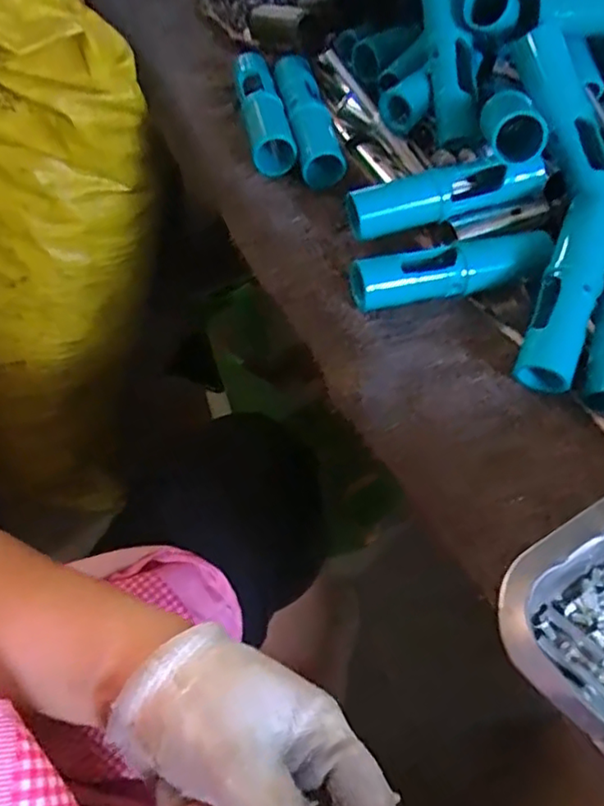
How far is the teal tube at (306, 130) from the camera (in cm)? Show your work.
Endpoints: (286, 55), (330, 188)
True size ~ 10.2 cm
Apparent size = sqrt((330 - 286)**2 + (188 - 55)**2) = 140 px
Focal length ~ 620 px
Distance from the camera = focal length * true size / apparent size = 620 * 10.2 / 140 = 45.2 cm
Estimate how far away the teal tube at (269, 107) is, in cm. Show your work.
Endpoints: (247, 51), (281, 177)
True size ~ 9.4 cm
Apparent size = sqrt((281 - 247)**2 + (177 - 51)**2) = 131 px
Distance from the camera = focal length * true size / apparent size = 620 * 9.4 / 131 = 44.5 cm
